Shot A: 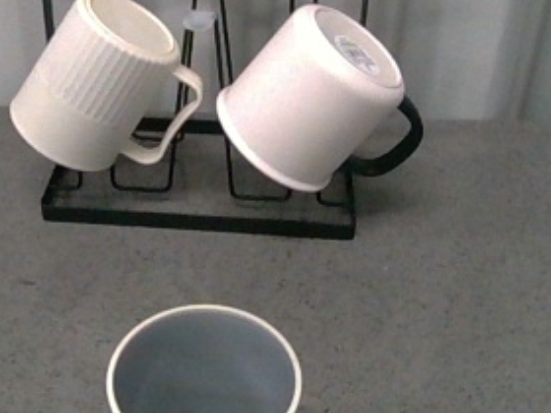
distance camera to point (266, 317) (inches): 19.7
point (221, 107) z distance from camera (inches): 20.1
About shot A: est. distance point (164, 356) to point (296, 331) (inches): 5.4
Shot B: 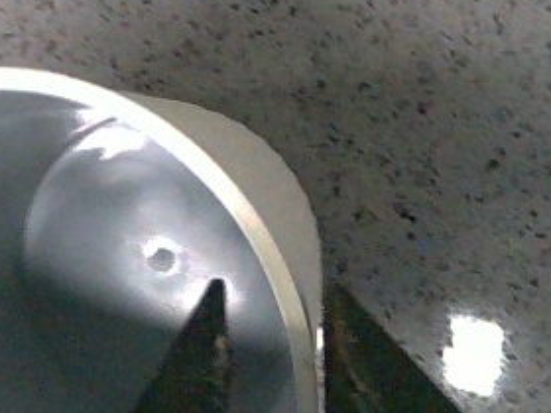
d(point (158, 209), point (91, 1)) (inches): 2.1
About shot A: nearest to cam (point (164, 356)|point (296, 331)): point (164, 356)
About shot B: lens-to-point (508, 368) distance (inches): 7.4
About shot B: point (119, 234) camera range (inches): 7.3
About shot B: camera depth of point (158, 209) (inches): 7.2
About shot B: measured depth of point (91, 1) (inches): 7.4
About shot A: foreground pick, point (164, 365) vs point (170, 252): point (164, 365)
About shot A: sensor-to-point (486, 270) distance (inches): 21.7
